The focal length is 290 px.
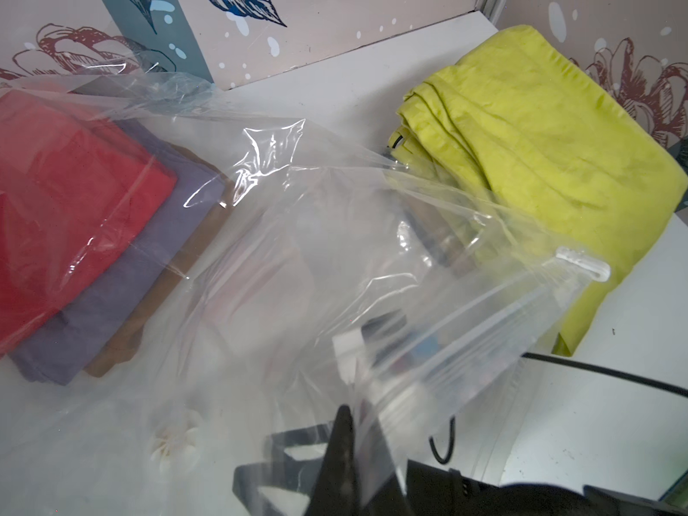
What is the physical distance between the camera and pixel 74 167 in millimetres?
300

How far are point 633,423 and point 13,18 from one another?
2.728 feet

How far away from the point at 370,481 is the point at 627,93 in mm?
675

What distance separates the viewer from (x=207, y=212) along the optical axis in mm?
337

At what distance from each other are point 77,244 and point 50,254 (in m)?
0.022

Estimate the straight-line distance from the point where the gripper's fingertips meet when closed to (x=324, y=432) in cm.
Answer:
24.2

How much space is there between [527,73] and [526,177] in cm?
13.5

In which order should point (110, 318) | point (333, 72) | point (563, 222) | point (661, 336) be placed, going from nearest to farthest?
1. point (563, 222)
2. point (110, 318)
3. point (661, 336)
4. point (333, 72)

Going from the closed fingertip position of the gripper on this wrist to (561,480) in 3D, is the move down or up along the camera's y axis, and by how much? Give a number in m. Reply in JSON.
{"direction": "down", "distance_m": 0.170}

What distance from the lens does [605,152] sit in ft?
0.986

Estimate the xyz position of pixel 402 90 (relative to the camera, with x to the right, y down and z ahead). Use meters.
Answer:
(0.101, -0.268, 0.487)

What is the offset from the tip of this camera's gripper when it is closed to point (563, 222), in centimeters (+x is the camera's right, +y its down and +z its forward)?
(20.1, -8.0, 16.5)

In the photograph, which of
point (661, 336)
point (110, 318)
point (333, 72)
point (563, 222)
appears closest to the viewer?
point (563, 222)

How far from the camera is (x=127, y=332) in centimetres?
31.5

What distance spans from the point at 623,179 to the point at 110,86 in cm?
66.3

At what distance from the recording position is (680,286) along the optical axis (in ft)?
1.239

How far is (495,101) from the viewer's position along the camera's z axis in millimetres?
308

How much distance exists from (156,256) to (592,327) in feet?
1.711

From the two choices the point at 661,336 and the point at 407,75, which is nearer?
the point at 661,336

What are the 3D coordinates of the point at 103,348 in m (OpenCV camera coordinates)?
(-0.243, 0.085, 0.304)

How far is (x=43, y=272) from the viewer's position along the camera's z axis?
27.9 centimetres

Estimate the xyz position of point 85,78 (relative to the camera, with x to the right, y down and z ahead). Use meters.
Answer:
(-0.360, -0.234, 0.410)

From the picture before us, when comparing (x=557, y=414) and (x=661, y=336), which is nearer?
(x=557, y=414)

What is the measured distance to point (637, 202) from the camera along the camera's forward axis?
0.943ft

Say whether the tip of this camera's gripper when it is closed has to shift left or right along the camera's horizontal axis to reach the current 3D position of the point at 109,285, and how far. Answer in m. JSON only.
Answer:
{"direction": "left", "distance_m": 0.237}

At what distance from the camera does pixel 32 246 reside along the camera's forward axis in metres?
0.281
